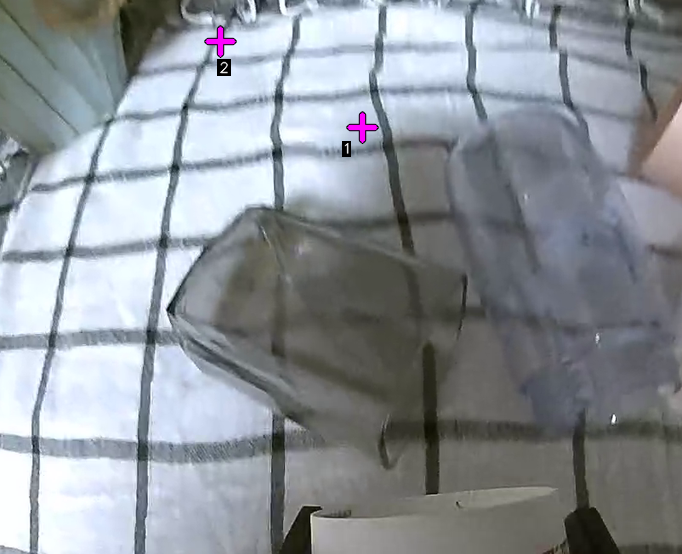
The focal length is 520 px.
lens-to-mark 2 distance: 35.7 cm.
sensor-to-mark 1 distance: 29.0 cm.
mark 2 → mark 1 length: 15.5 cm.
